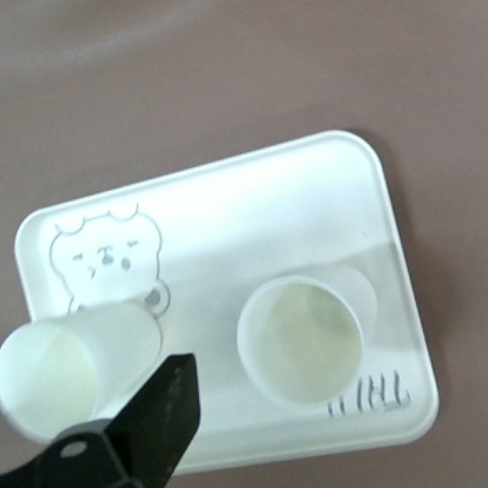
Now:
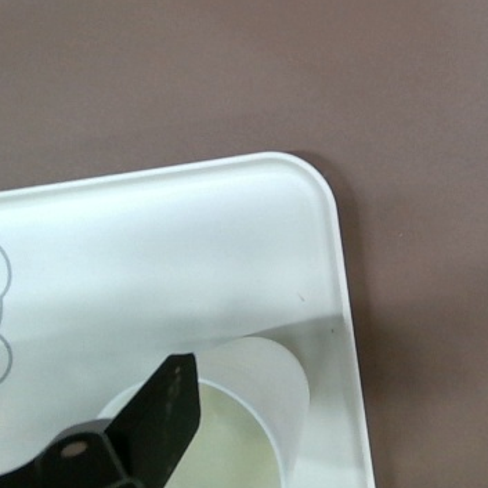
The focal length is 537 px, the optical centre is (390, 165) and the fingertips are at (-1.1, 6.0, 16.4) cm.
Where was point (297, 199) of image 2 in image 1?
[353, 163]
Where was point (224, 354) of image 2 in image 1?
[314, 272]
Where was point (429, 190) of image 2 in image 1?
[447, 146]
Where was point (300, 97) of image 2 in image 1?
[346, 88]
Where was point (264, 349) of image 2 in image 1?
[342, 271]
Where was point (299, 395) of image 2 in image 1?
[369, 298]
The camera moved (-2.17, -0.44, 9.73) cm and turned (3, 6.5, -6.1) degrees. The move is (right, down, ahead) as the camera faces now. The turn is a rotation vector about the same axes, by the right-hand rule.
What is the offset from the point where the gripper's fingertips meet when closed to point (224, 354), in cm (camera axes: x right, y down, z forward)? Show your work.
In image 1: (314, 272)
Lens distortion: small
Without the rotation = (314, 272) rotated by (-3, -6.5, 6.1) degrees = (236, 292)
Disparity in y = 292 - 354 = -62 px
Pixels from centre = 292 - 165 = 127 px
Depth = (focal length * move down - pixels from centre * move ahead) / disparity = (537 * (-0.44) - 127 * 9.73) / (-62) = (-236.28 - 1235.71) / (-62) = -1471.99 / (-62) = 23.7 cm
Right of the camera = (x - centre x) * depth / focal length = (224 - 390) * 23.7 / 537 = -7.3 cm
Down from the camera = (y - centre y) * depth / focal length = (354 - 165) * 23.7 / 537 = 8.3 cm
Offset = (right, down, depth) - fingertips = (-7.3, 8.3, 23.7) - (-1.1, 6.0, 16.4) = (-6.2, 2.3, 7.3) cm
Between the fingers? no
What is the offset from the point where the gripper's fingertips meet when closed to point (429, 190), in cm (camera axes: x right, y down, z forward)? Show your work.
In image 1: (447, 146)
Lens distortion: small
Without the rotation = (447, 146) rotated by (-3, -6.5, 6.1) degrees = (386, 177)
Disparity in x = 386 - 429 = -43 px
Pixels from centre = 386 - 390 = -4 px
Depth = (focal length * move right - pixels from centre * move ahead) / disparity = (537 * (-2.17) - (-4) * 9.73) / (-43) = (-1165.29 - (-38.92)) / (-43) = -1126.37 / (-43) = 26.2 cm
Right of the camera = (x - centre x) * depth / focal length = (429 - 390) * 26.2 / 537 = 1.9 cm
Down from the camera = (y - centre y) * depth / focal length = (190 - 165) * 26.2 / 537 = 1.2 cm
Offset = (right, down, depth) - fingertips = (1.9, 1.2, 26.2) - (-1.1, 6.0, 16.4) = (3.0, -4.8, 9.8) cm
Between the fingers? no
